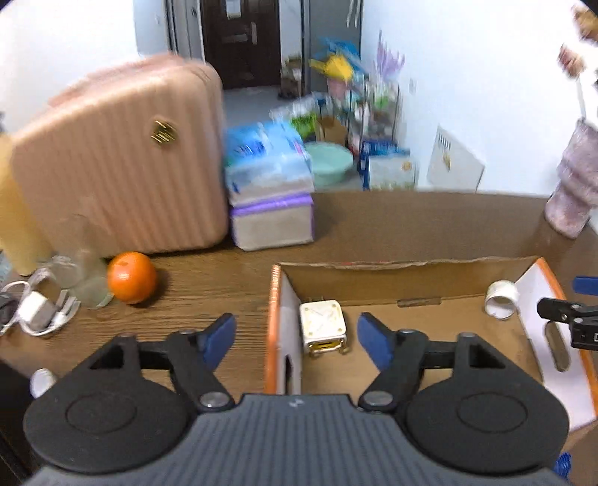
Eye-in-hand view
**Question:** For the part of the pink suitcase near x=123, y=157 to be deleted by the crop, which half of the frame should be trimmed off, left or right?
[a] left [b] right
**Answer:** a

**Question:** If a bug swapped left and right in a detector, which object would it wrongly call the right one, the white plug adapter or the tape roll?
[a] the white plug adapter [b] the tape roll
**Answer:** a

